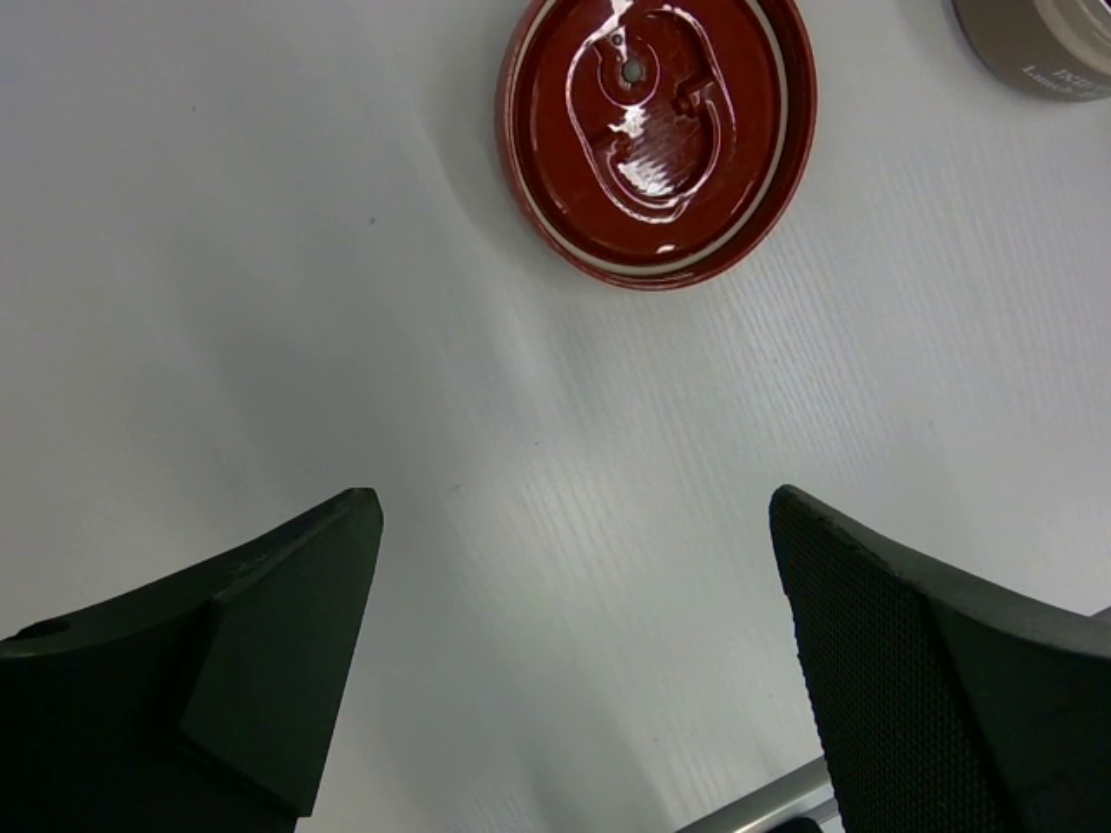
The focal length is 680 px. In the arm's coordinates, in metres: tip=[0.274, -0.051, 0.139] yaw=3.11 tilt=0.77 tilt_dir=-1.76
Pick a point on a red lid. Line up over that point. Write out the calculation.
Red lid: at (657, 120)
Where the gripper would land: (526, 432)
Error right in the picture ≈ 0.045 m
Error up in the picture ≈ 0.114 m
Picture right, in the arm's axes = (cos(yaw), sin(yaw)) = (cos(3.11), sin(3.11)) = (-1.000, 0.032)
Picture up, in the arm's axes = (-sin(yaw), cos(yaw)) = (-0.032, -1.000)
Move = error right · picture right + error up · picture up = 0.045 · (-1.000, 0.032) + 0.114 · (-0.032, -1.000) = (-0.049, -0.113) m
New position = tip + move = (0.274, -0.051) + (-0.049, -0.113) = (0.225, -0.164) m
Distance to move = √((-0.049)² + (-0.113)²) = 0.123 m
Lined up already (within 0.02 m)? 0.123 ≥ 0.02, so no
